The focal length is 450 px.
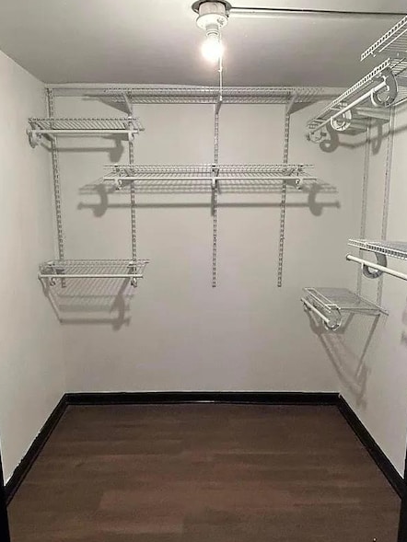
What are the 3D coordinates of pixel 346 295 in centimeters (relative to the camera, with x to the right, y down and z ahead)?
(99, 17, 307)

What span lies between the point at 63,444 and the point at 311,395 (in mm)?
1794

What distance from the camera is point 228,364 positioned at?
332 cm

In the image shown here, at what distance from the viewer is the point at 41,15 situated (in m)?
1.83

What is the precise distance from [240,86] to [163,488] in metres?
2.47

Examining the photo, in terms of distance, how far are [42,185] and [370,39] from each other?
2.07 m

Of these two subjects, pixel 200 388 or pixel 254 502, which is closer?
pixel 254 502

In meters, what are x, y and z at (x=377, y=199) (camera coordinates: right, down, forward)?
(1.08, -0.44, 2.79)

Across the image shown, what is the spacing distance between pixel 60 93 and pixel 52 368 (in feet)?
6.00

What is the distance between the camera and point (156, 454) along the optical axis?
8.93 feet

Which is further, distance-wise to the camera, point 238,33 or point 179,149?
point 179,149

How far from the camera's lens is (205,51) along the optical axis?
189 cm

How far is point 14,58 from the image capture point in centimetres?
246

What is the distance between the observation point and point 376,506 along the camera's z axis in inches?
88.1

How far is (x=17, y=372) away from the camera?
2.48m

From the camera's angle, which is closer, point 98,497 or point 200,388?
point 98,497

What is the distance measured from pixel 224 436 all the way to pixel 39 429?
1173 mm

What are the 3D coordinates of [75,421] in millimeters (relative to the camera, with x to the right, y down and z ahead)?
(-890, 1057, 3124)

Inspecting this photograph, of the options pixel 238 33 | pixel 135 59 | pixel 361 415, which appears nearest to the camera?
pixel 238 33

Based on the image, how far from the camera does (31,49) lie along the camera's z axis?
2.28m

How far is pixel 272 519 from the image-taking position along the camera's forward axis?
214cm

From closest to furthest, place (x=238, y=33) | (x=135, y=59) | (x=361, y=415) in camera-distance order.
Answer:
1. (x=238, y=33)
2. (x=135, y=59)
3. (x=361, y=415)

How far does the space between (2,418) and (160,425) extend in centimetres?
113
